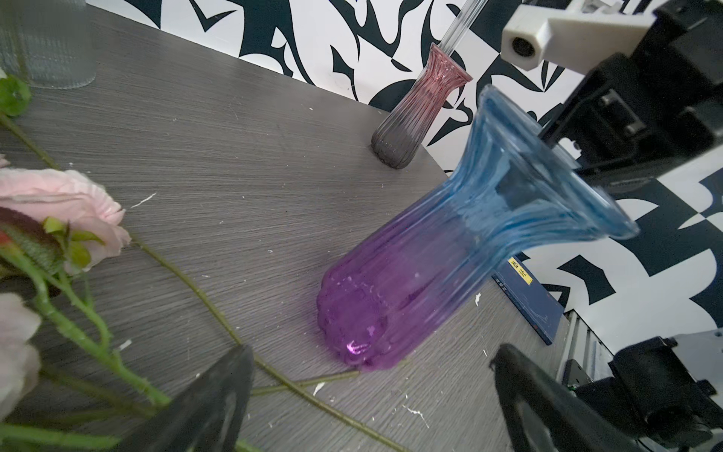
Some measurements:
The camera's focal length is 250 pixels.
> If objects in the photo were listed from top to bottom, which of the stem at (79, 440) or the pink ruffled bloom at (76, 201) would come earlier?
The pink ruffled bloom.
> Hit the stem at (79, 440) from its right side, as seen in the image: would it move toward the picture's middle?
No.
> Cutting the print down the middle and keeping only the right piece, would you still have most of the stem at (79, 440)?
No.
